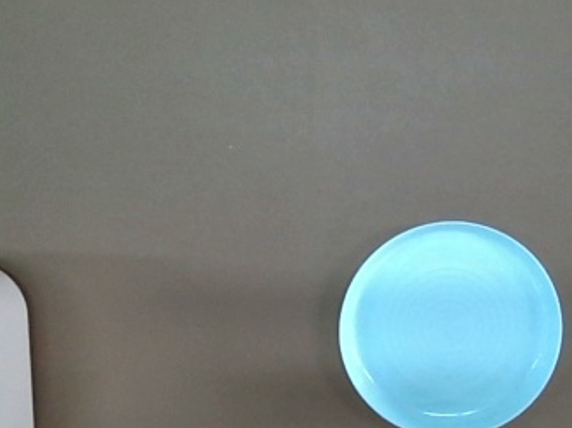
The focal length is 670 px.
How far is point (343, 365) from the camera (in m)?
0.579
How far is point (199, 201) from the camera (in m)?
0.560
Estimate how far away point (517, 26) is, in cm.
54.3
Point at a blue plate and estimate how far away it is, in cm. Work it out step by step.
Position in the image: (453, 311)
Edge pixels: (339, 329), (560, 329)
Size in pixels = 560 − 339 = 221 px
Actual size ≈ 18.6 cm
Depth = focal length × actual size / size in pixels = 670 × 18.6 / 221 = 56.4 cm
